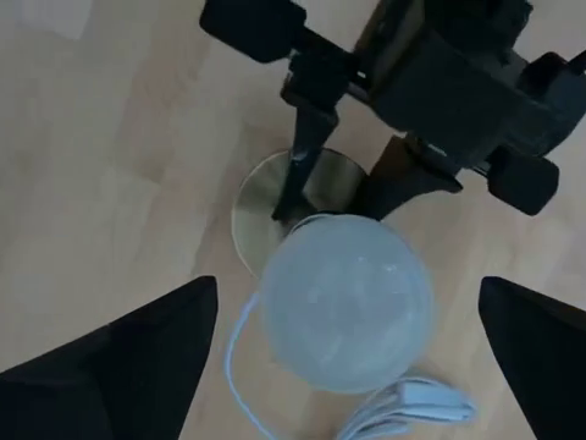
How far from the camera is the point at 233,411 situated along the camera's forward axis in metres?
0.332

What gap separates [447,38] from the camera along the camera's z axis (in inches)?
4.69

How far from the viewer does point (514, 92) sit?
0.121 metres

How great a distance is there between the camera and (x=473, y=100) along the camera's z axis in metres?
0.126

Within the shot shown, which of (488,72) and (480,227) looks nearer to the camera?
(488,72)

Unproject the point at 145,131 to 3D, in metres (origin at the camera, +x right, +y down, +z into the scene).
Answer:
(-0.110, -0.066, 0.302)

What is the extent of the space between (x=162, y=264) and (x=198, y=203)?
2.17 inches

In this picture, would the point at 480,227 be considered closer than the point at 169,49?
No

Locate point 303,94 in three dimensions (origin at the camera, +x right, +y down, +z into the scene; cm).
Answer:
(0.5, -5.7, 18.0)

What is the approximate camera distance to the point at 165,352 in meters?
0.079

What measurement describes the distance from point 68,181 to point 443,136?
0.898 feet

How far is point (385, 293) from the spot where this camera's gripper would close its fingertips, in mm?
19

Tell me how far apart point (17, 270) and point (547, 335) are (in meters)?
0.343

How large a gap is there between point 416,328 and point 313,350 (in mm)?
34

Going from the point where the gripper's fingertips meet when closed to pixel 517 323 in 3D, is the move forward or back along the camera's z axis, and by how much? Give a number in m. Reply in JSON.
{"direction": "back", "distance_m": 0.021}

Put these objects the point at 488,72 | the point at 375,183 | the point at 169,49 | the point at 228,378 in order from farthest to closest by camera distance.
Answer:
the point at 228,378 → the point at 169,49 → the point at 375,183 → the point at 488,72

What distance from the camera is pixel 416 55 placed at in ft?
0.399

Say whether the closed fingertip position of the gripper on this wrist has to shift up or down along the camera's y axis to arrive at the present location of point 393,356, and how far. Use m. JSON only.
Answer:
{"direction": "down", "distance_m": 0.024}

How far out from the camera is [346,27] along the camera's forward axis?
12.17 inches

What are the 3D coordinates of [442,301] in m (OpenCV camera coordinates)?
(0.131, 0.071, 0.341)

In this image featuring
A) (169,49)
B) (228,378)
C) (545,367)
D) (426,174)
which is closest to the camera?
(545,367)

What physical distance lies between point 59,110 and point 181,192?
0.104 meters

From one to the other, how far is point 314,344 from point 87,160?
0.252 metres

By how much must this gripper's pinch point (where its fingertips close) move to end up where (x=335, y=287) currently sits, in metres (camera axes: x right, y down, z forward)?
(-0.002, 0.002, 0.014)

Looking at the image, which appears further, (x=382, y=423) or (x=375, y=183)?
(x=382, y=423)

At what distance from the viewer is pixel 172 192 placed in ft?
1.013

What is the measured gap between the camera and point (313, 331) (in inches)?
4.83
